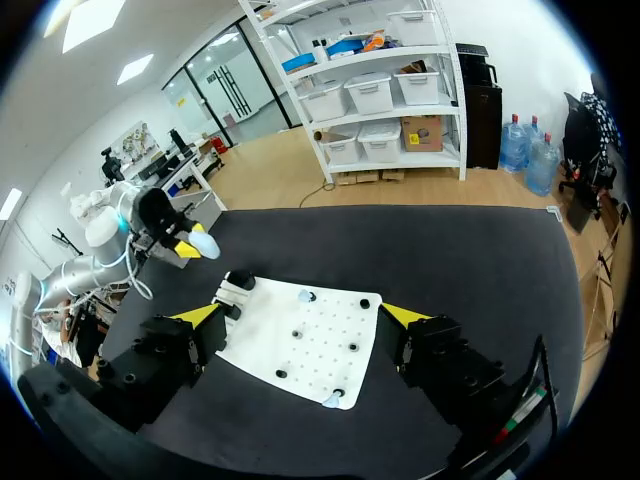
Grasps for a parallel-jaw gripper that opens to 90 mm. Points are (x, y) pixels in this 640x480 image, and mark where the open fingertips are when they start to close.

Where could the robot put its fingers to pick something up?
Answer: [[227, 331], [256, 303]]

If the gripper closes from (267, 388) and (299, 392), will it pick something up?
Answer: No

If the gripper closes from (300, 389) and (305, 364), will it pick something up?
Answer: No

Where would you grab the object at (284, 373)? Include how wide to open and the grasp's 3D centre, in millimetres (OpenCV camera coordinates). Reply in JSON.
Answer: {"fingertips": [[282, 386], [283, 364]], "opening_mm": 32, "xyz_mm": [-31, 185, 230]}

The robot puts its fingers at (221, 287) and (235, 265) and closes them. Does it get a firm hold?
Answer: No

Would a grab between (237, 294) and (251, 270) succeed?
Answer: Yes

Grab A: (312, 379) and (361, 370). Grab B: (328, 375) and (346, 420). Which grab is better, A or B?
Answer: B

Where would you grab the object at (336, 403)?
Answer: [[321, 394], [352, 400]]

